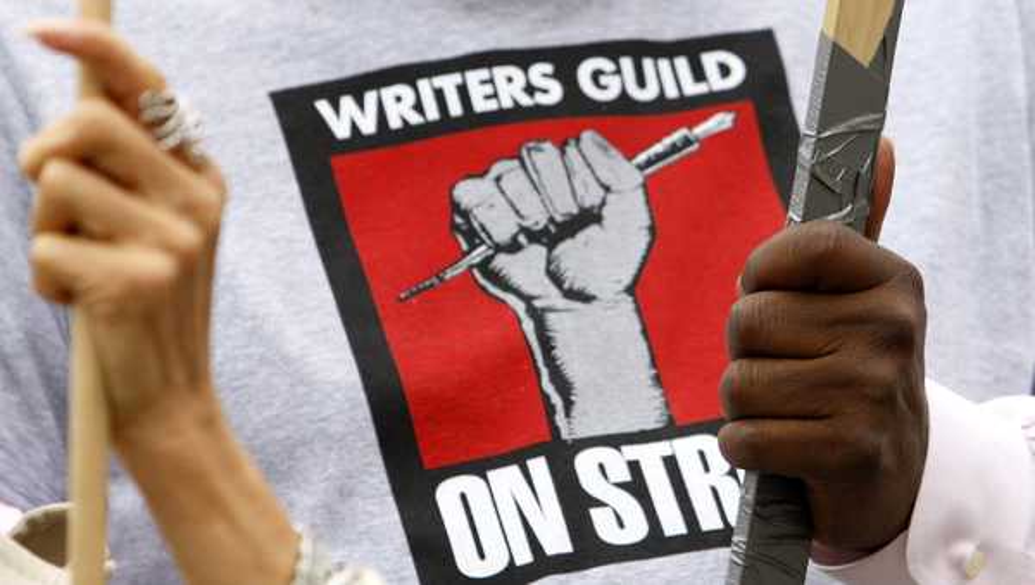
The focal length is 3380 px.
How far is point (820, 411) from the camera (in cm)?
129.1
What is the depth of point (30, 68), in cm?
150.2
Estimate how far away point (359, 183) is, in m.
1.510
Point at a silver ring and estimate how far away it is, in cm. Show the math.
Position in the image: (171, 123)
Opposite edges: (144, 92), (204, 159)
Span in pixels = √((204 - 144)² + (159 - 92)²) = 90 px
Actual span ≈ 2.9 cm
Distance = focal length × actual span / span in pixels = 3380 × 2.9 / 90 = 108.9 cm
